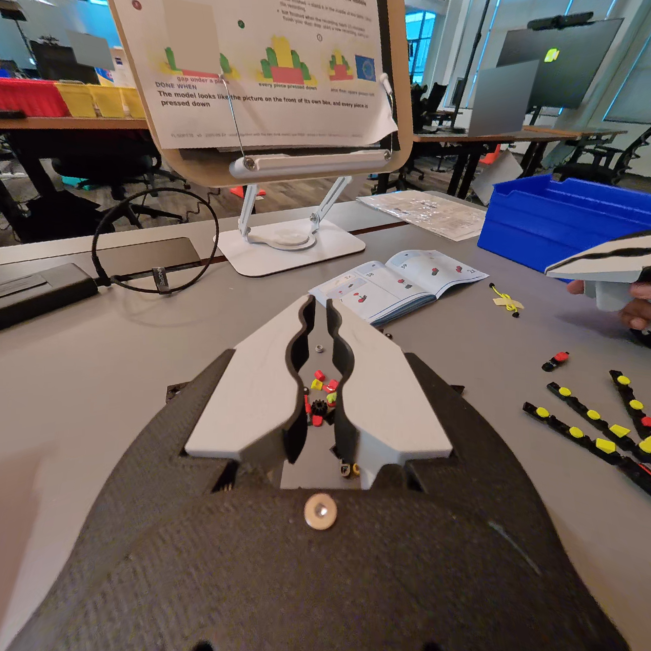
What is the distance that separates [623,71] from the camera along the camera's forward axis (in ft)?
14.565

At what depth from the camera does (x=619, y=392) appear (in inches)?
9.70

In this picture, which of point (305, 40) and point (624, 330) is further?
point (624, 330)

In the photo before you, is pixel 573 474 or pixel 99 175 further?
pixel 99 175

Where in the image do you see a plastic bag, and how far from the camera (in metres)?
(422, 211), 0.641 metres

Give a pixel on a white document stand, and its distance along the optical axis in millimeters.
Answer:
(292,246), 440 millimeters

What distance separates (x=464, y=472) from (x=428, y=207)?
2.355 ft

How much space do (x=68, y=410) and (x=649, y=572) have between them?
39.7cm

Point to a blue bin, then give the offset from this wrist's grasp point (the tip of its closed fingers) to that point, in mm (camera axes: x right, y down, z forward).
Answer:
(563, 218), offset (330, -134, 225)

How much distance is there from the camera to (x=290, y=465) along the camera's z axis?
0.190m

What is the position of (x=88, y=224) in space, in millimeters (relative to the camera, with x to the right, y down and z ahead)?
(-1389, -594, 1602)

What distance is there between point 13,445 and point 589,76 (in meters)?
6.706

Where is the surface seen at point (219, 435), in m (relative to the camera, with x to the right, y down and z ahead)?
(-0.026, 0.027, 0.068)

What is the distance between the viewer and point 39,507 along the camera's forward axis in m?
0.164

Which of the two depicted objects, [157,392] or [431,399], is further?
[157,392]

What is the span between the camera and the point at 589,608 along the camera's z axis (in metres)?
0.043

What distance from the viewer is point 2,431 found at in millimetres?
198

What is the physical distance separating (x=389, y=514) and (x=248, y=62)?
374 mm

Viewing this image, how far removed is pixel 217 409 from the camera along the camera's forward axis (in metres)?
0.074

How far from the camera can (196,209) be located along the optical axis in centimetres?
256.3
